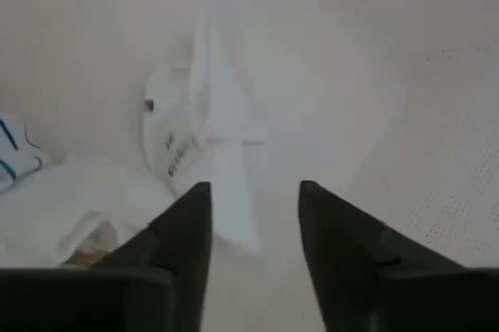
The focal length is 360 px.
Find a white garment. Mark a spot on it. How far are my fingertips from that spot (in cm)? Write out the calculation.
Where the fingertips would meet: pixel (255, 198), depth ≈ 10.9 cm
White garment: pixel (204, 147), depth ≈ 26.6 cm
Ahead = object depth − fingertip depth = 26.6 − 10.9 = 15.7 cm
Right of the fingertips ≈ -2.3 cm
Down from the fingertips ≈ -1.2 cm
Distance = √(ahead² + right² + down²) = √(15.7² + (-2.3)² + (-1.2)²) = 15.9 cm
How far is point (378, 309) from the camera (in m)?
0.060
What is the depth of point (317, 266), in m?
0.087
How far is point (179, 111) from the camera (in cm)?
26.5
